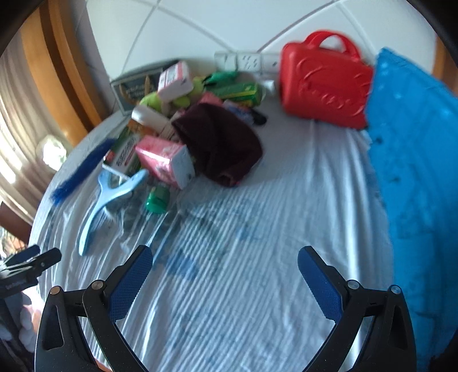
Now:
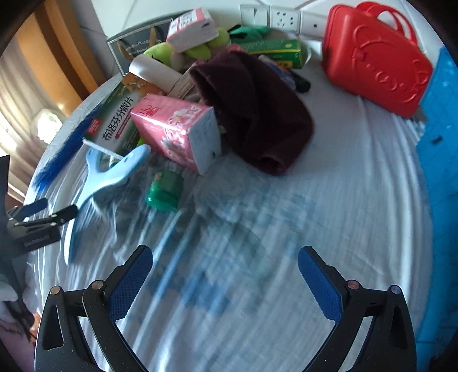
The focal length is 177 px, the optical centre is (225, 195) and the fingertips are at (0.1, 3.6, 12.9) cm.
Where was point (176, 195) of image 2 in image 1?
[165, 202]
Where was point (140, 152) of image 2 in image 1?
[141, 174]
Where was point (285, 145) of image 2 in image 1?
[236, 166]
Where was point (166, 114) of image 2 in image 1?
[158, 150]
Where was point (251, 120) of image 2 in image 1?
[210, 153]
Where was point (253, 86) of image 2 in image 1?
[213, 129]
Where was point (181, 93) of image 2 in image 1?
[168, 134]
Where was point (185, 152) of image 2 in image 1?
[170, 174]
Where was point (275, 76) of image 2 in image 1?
[233, 118]
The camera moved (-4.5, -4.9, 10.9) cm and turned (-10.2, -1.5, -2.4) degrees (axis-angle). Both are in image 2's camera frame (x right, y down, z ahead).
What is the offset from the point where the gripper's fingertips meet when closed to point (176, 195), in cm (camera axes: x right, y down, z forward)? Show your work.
Same point in image 1: (165, 202)
Lens distortion: small
Without the rotation = (165, 202) rotated by (10.2, 1.5, 2.4) degrees = (170, 168)
Disparity in y = 168 - 195 = -27 px
Pixels from centre = 168 - 195 = -27 px
Depth = (focal length * move down - pixels from centre * move ahead) / disparity = (177 * (-4.9) - (-27) * 10.9) / (-27) = (-867.3 - (-294.3)) / (-27) = -573 / (-27) = 21.2 cm
Right of the camera ~ -6.1 cm
Down from the camera ~ 0.0 cm
From the fingertips = (right, down, depth) - fingertips = (-6.1, 0.0, 21.2) - (0.1, 3.6, 12.9) = (-6.2, -3.6, 8.3) cm
Between the fingers? no
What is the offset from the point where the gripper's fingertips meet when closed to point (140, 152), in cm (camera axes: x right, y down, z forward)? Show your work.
Same point in image 1: (141, 174)
Lens distortion: too large to triangulate
Estimated depth ~ 18.0 cm
Right of the camera ~ -9.6 cm
Down from the camera ~ -4.9 cm
From the fingertips = (right, down, depth) - fingertips = (-9.6, -4.9, 18.0) - (0.1, 3.6, 12.9) = (-9.7, -8.5, 5.1) cm
Between the fingers? no
